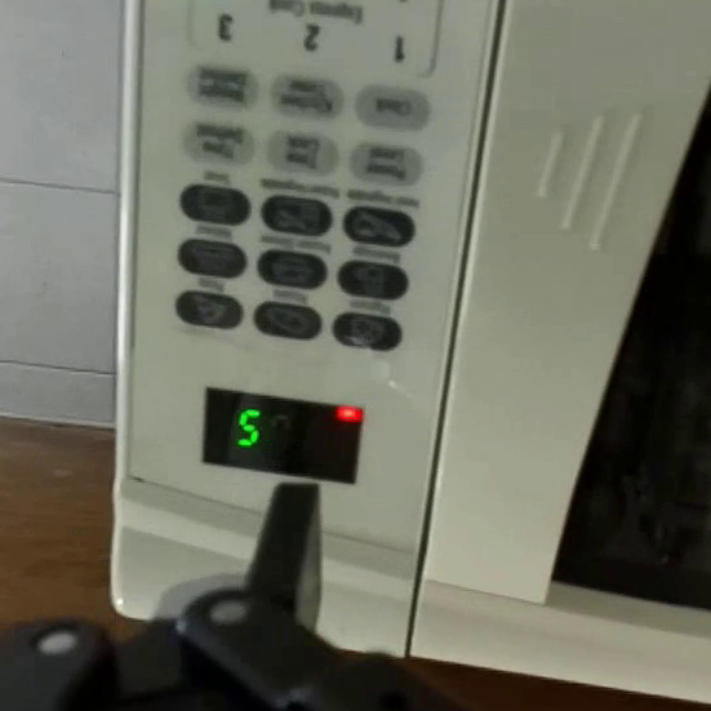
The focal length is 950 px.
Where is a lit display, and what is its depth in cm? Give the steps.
Position in the image: (302, 441)
Edge pixels: (204, 426), (359, 446)
Size in pixels = √((359 − 204)² + (446 − 426)²) = 156 px
Real size ≈ 3.4 cm
Distance from the camera = focal length × real size / size in pixels = 950 × 3.4 / 156 = 20.7 cm
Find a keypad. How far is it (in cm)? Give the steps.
Position in the image: (297, 216)
Edge pixels: (262, 211), (332, 220)
Size in pixels = √((332 − 262)² + (220 − 211)²) = 71 px
Real size ≈ 1.5 cm
Distance from the camera = focal length × real size / size in pixels = 950 × 1.5 / 71 = 20.1 cm
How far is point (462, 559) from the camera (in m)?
0.219
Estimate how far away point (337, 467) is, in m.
0.209
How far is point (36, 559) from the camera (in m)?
0.416
